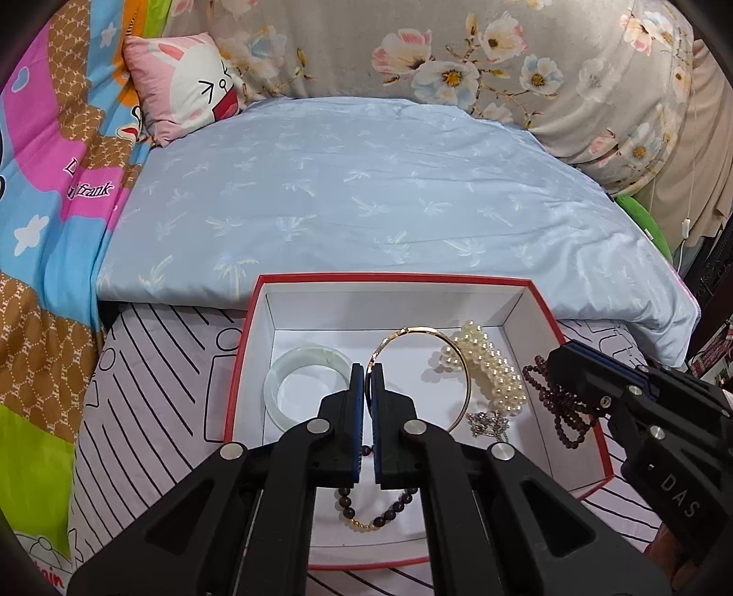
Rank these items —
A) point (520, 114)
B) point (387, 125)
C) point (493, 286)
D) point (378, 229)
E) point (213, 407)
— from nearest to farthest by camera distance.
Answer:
point (213, 407) < point (493, 286) < point (378, 229) < point (387, 125) < point (520, 114)

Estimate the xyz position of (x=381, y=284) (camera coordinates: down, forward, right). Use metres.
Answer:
(-0.010, 0.209, 0.011)

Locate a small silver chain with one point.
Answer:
[488, 420]

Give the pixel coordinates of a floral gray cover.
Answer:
(503, 60)

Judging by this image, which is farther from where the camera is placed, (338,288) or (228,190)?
(228,190)

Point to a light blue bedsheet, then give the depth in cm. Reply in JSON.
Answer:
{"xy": [348, 183], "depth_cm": 35.6}

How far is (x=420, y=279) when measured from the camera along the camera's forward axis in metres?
0.211

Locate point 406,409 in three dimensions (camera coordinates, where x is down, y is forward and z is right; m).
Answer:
(0.037, 0.088, 0.013)

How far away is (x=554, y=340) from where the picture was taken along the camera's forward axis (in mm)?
186

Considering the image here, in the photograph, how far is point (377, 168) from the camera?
0.405m

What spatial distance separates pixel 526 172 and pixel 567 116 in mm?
483

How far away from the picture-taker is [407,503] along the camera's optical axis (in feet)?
0.486

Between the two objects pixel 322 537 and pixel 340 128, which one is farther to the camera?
pixel 340 128

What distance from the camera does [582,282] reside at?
0.932ft

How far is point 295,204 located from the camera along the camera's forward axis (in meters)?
0.308

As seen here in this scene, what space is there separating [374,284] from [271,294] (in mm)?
78

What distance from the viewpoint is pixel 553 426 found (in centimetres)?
17.4

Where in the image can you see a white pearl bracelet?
(493,366)

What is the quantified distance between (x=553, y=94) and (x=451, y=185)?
30.74 inches

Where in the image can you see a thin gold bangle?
(462, 361)

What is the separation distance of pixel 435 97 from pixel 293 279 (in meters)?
0.890

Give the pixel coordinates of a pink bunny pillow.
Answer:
(183,83)

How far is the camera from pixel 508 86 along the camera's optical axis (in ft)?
2.146
